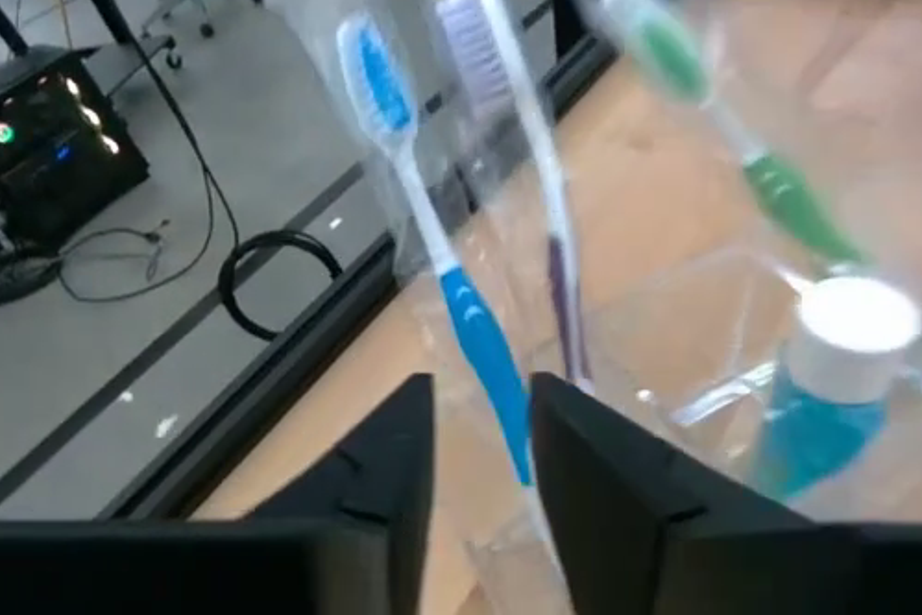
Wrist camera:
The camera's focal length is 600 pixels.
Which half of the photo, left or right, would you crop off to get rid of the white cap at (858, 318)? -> right
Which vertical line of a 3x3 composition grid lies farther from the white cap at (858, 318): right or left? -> left
